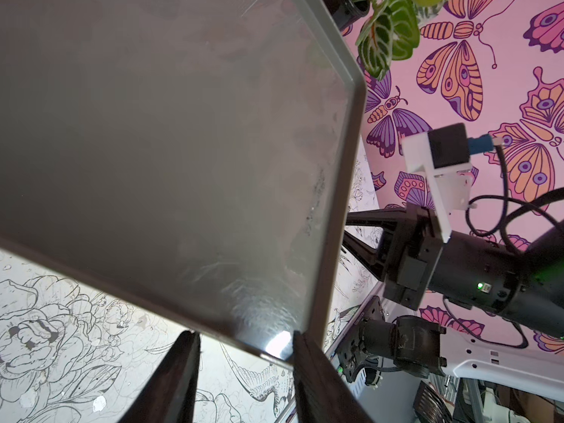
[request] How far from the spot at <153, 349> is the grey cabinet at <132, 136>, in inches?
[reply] 10.3
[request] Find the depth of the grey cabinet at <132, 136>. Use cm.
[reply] 8.2
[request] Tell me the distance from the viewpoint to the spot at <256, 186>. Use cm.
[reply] 12.0
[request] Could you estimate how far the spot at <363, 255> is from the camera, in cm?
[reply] 28.1
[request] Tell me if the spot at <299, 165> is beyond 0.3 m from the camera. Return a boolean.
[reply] False
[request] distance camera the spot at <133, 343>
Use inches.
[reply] 9.9
